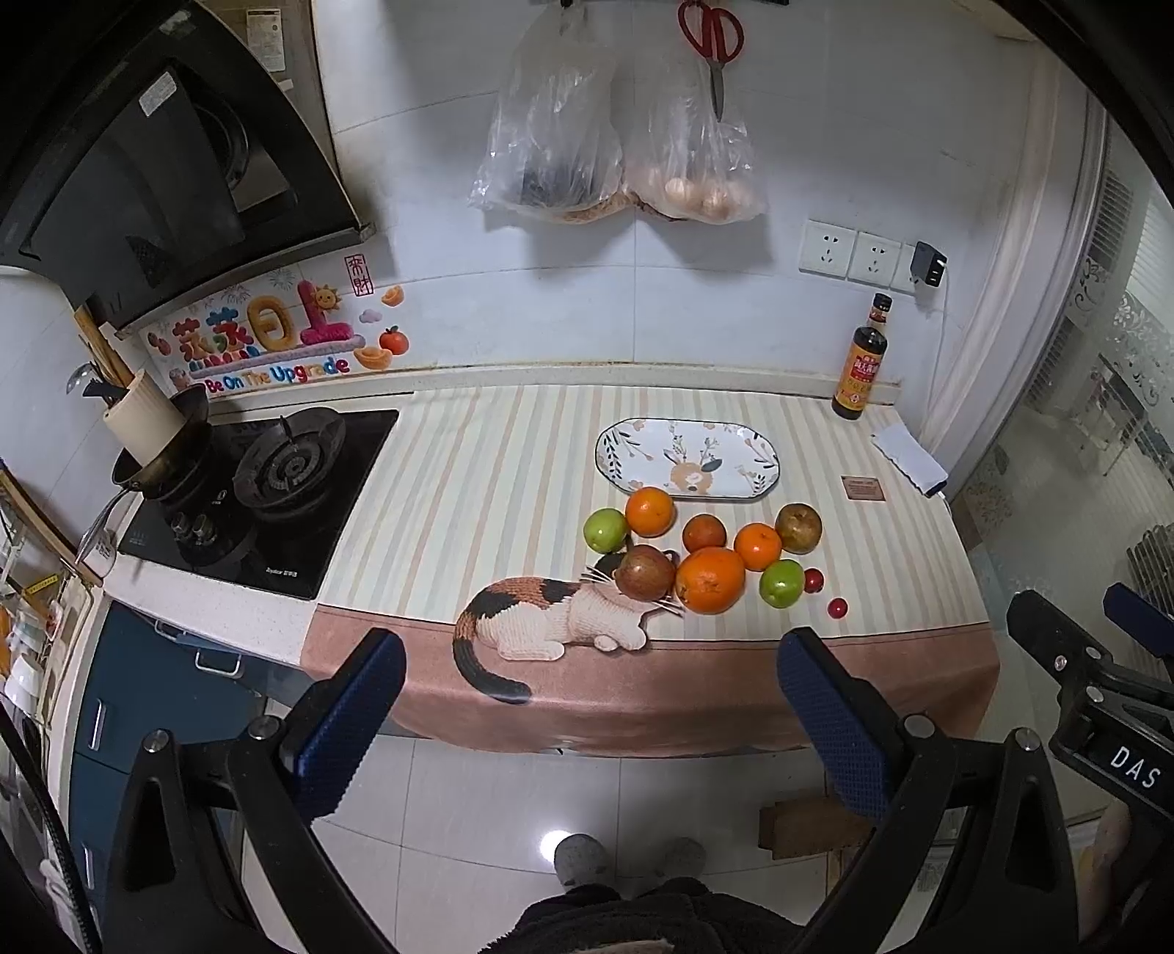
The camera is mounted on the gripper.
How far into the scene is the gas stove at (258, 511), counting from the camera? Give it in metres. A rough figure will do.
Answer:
Around 0.63 metres
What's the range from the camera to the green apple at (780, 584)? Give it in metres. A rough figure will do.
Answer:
Around 0.49 metres
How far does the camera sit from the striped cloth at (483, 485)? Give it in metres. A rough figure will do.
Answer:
Around 0.66 metres
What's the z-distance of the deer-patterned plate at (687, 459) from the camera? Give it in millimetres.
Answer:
Around 669 millimetres
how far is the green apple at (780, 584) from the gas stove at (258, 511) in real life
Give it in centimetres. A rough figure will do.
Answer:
Around 82 centimetres
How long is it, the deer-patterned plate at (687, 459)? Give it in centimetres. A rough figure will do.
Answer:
Around 28 centimetres
